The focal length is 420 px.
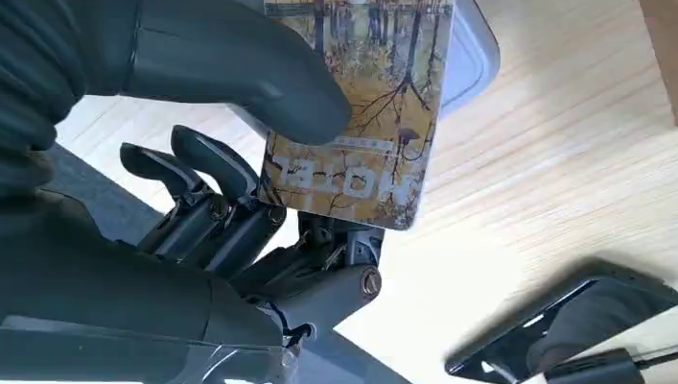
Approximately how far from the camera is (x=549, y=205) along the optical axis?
0.23 metres

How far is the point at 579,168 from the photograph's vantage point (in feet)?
0.68

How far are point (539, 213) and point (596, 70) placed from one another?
0.09 metres

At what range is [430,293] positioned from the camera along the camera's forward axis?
29.0cm

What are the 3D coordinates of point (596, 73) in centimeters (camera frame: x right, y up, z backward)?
(11.0, 5.1, -17.5)

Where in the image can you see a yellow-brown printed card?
(366, 81)

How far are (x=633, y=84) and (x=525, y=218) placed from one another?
86 mm

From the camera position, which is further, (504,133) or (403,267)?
(403,267)

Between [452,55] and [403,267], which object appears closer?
[452,55]

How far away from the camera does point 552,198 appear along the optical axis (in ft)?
0.73

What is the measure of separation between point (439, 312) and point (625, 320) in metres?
0.13

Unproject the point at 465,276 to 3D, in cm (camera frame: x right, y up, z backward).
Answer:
(8.4, -5.6, -27.5)

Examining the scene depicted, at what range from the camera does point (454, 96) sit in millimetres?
149

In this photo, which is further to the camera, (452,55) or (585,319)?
(585,319)

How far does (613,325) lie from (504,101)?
0.21 metres

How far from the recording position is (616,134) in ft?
0.64

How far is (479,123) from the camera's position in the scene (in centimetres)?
19.4

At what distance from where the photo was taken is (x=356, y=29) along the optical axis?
0.12 m
